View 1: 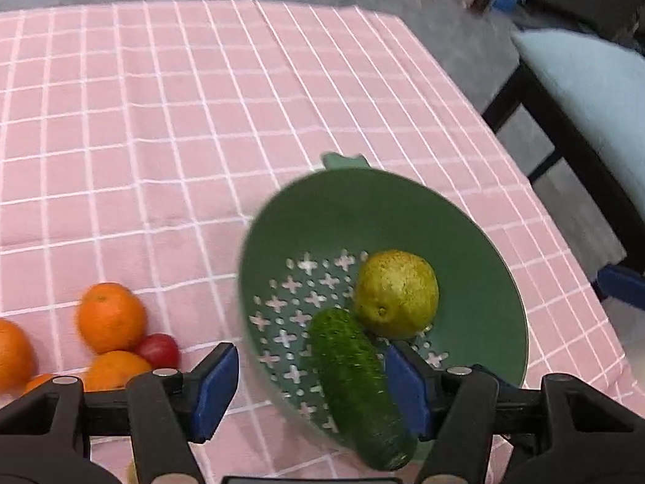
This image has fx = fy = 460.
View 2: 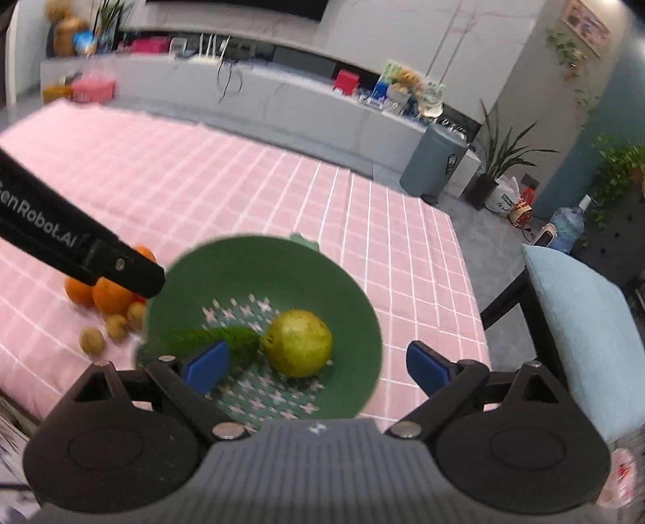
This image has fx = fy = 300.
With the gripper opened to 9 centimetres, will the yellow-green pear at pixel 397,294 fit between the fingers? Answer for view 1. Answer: Yes
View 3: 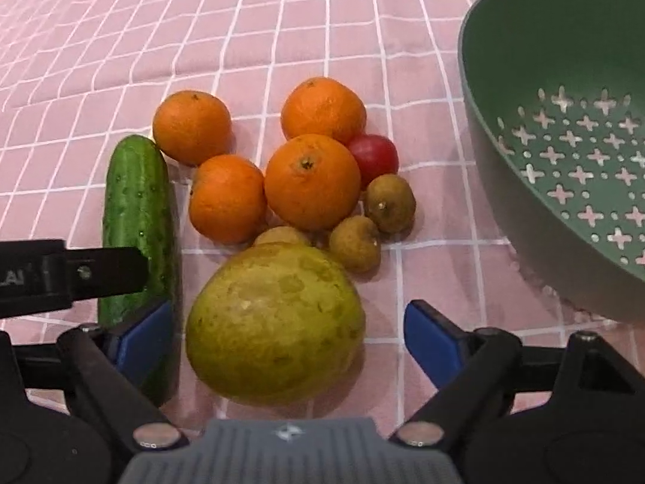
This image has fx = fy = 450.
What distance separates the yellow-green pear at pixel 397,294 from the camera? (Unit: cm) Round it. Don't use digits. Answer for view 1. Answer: Twenty-nine centimetres
